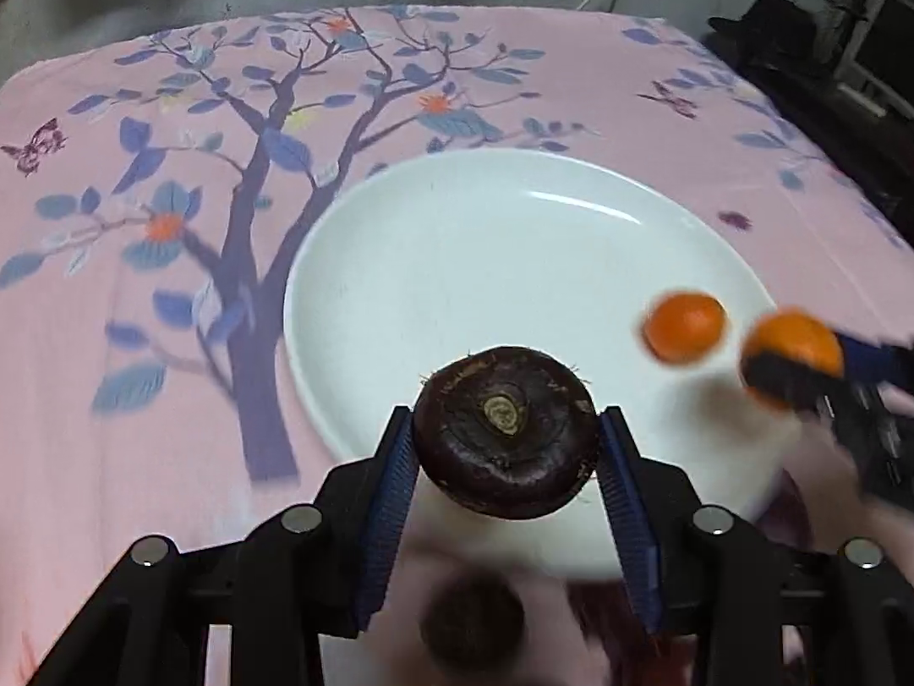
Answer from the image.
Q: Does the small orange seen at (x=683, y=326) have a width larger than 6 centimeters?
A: No
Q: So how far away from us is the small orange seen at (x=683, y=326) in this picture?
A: Around 25 centimeters
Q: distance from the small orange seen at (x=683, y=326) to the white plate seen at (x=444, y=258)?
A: Around 13 centimeters
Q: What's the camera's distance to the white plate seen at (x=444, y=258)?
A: Around 29 centimeters
